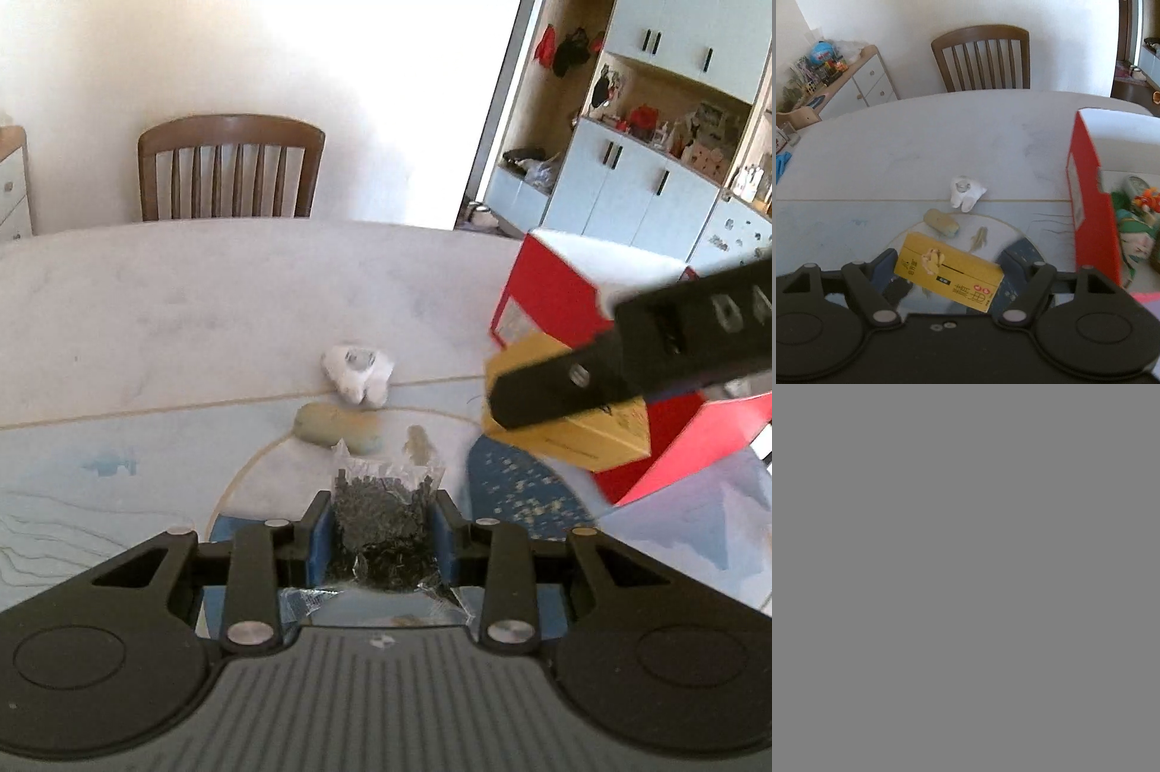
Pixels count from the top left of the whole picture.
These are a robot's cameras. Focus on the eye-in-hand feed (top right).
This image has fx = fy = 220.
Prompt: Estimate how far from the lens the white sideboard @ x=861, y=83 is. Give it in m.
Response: 0.846 metres.

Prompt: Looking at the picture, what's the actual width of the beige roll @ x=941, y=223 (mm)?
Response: 28 millimetres.

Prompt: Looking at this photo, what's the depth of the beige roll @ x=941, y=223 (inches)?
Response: 11.2 inches.

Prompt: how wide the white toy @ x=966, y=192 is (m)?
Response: 0.045 metres.

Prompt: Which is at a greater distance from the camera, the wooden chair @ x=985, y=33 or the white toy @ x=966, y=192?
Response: The wooden chair.

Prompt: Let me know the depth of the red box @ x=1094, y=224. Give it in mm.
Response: 175 millimetres.

